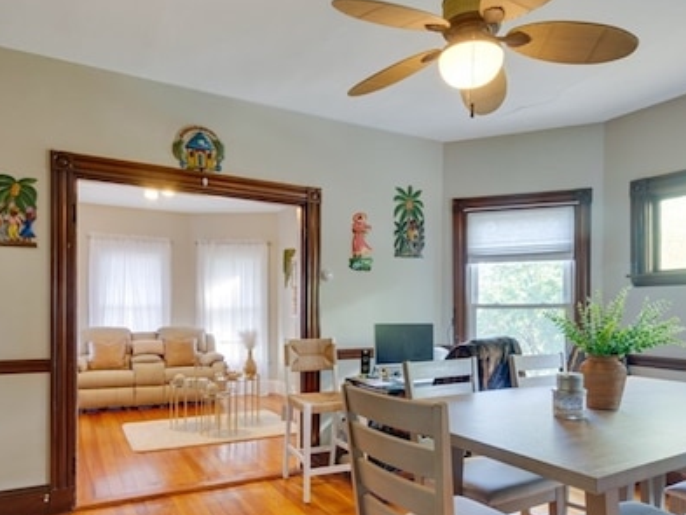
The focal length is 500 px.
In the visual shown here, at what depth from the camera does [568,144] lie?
4.12m

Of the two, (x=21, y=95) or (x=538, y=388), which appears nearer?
(x=538, y=388)

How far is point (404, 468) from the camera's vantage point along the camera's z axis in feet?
4.07

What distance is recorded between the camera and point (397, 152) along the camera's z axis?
4.31 metres

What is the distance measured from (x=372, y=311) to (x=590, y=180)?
204 cm

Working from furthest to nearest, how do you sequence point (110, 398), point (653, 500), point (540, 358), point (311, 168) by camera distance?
point (110, 398) → point (311, 168) → point (540, 358) → point (653, 500)

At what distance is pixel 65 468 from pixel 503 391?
8.36 feet

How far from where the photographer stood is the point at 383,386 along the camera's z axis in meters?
3.29

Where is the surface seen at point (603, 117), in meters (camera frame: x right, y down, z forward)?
(2.02, -1.07, 3.93)

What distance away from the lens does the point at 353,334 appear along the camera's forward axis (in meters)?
4.03

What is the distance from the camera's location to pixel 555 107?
3.70 metres

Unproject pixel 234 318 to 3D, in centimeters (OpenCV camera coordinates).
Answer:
(-155, 89, 715)

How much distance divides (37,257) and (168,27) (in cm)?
151

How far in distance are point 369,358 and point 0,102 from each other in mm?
2838

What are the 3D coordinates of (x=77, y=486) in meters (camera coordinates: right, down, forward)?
(-1.74, 1.50, 3.21)

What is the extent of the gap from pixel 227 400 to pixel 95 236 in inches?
123

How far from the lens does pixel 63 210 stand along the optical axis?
9.91 ft

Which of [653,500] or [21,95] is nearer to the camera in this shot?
[653,500]

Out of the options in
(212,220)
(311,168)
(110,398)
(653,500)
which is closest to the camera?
(653,500)

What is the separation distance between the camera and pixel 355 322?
159 inches

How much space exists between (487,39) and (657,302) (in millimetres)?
2590

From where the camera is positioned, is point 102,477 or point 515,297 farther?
point 515,297

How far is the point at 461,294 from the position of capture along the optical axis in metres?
4.38
